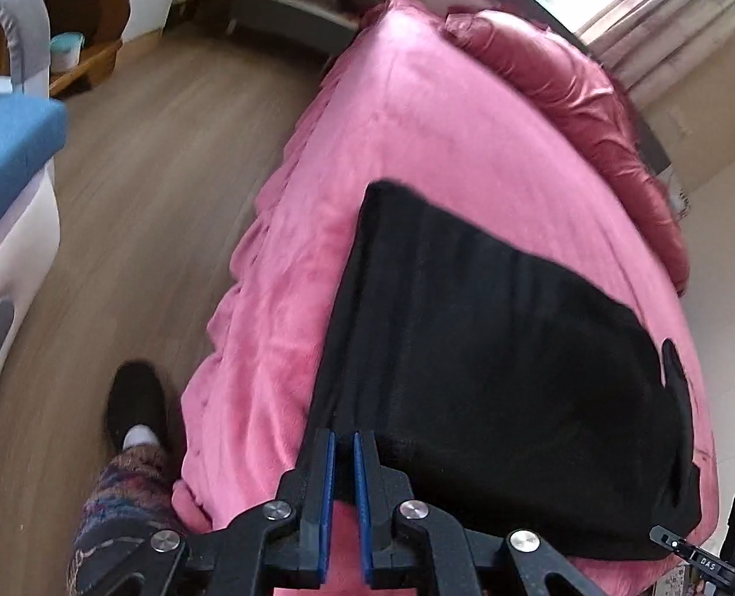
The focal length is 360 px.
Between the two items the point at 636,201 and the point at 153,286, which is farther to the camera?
the point at 636,201

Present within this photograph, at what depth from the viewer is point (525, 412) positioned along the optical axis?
0.581 feet

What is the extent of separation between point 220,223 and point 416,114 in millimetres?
493

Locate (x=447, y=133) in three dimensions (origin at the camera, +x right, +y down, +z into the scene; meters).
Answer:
(0.092, -0.189, 0.375)

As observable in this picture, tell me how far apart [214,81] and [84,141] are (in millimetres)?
499

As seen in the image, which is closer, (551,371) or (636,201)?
(551,371)

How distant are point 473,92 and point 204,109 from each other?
72.9cm

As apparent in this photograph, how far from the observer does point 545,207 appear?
40.5 cm

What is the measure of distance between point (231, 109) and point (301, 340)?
1006 mm

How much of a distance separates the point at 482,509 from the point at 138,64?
1396mm

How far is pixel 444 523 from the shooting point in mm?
69

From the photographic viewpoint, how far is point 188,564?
53 mm

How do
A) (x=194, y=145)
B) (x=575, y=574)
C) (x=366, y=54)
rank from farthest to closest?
(x=194, y=145) → (x=366, y=54) → (x=575, y=574)

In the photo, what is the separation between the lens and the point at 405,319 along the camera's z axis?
167mm

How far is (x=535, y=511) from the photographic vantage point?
14.6 cm

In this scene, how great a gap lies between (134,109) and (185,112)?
0.150 m

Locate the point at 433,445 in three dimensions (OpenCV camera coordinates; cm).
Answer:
(2.8, 6.1, 14.0)

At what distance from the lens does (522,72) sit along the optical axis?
0.842 meters

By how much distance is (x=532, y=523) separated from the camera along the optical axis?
14.6 cm

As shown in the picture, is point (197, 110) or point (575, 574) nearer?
point (575, 574)

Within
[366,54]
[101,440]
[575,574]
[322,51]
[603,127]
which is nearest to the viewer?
[575,574]

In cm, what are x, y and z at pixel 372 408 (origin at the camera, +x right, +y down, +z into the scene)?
(0.2, 4.3, 13.7)

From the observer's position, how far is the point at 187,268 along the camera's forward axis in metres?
0.616
